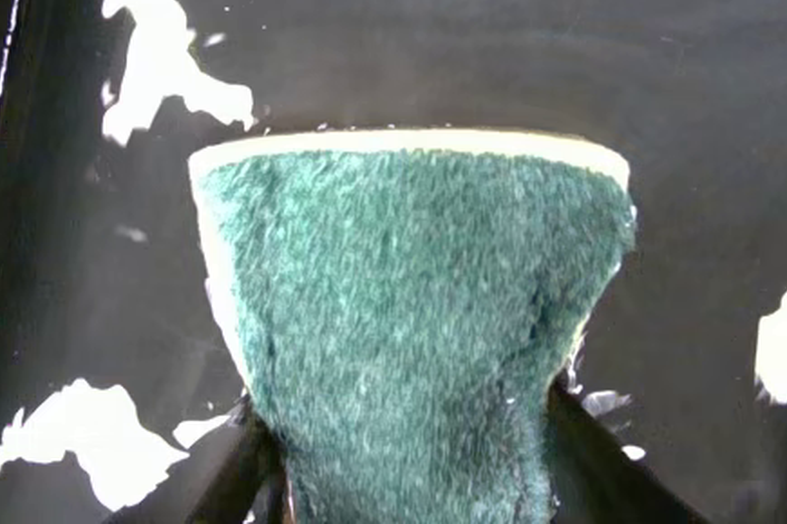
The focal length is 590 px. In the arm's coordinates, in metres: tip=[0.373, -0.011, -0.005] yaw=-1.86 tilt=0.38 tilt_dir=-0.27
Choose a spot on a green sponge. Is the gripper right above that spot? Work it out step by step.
Green sponge: pixel (413, 326)
Going straight down, the gripper lands at: (407, 407)
Error right in the picture ≈ 0.001 m
Error up in the picture ≈ 0.019 m
Picture right, in the arm's axes = (cos(yaw), sin(yaw)) = (cos(-1.86), sin(-1.86)) = (-0.285, -0.958)
Picture up, in the arm's axes = (-sin(yaw), cos(yaw)) = (0.958, -0.285)
Move = error right × picture right + error up × picture up = 0.001 × (-0.285, -0.958) + 0.019 × (0.958, -0.285) = (0.018, -0.006) m
Target = tip + move = (0.373, -0.011) + (0.018, -0.006) = (0.391, -0.017) m
Length of the move = √(0.018² + (-0.006)²) = 0.019 m
Lined up (within 0.02 m)? 0.019 < 0.02, so yes
